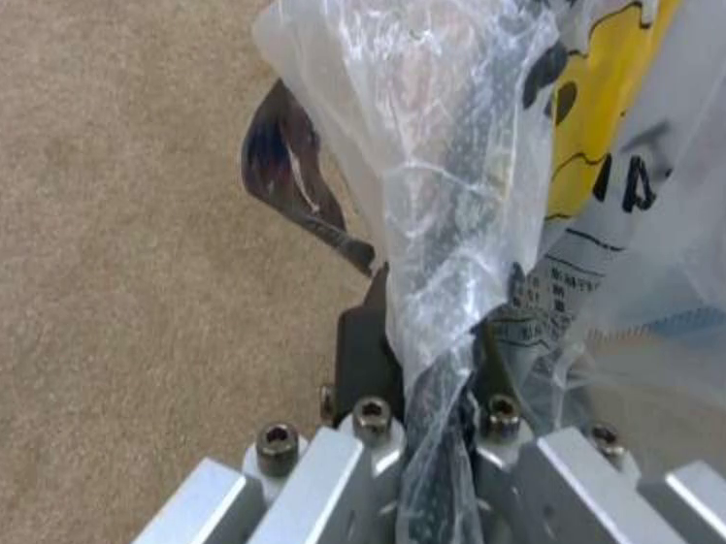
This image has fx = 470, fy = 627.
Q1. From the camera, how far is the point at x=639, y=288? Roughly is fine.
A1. 22 cm

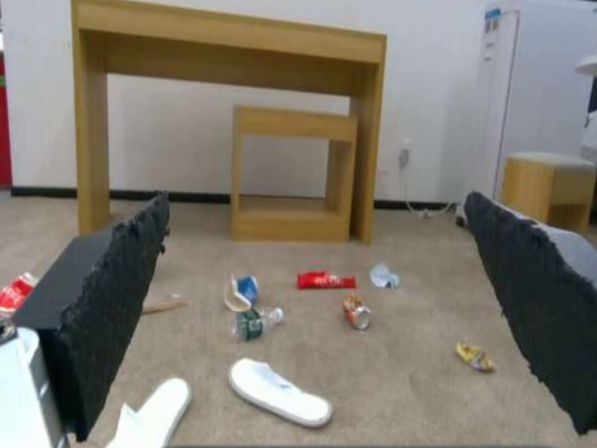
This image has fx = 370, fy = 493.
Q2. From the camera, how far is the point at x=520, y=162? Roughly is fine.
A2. 175 cm

